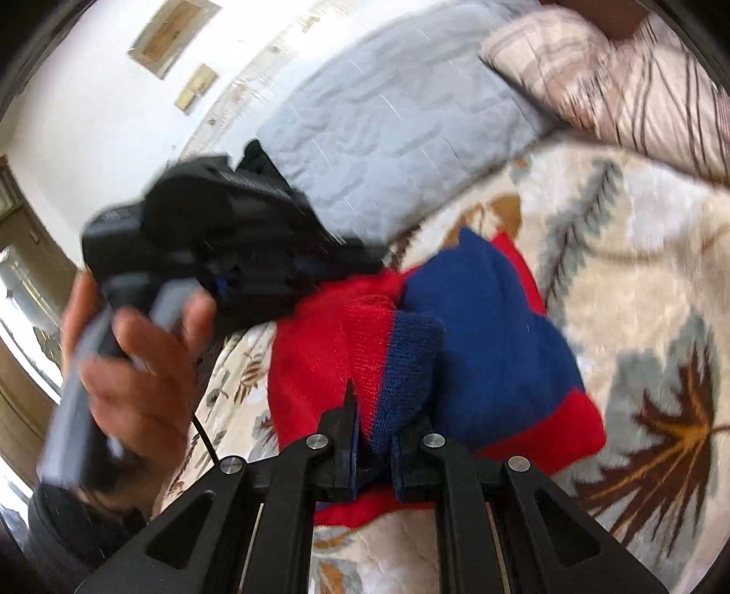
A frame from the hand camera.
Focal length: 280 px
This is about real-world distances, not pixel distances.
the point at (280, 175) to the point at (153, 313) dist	45 centimetres
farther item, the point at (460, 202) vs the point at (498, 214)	the point at (460, 202)
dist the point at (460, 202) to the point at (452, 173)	4 centimetres
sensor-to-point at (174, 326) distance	10 centimetres
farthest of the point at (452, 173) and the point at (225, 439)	the point at (225, 439)
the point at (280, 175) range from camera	46 centimetres
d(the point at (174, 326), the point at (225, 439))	41 centimetres
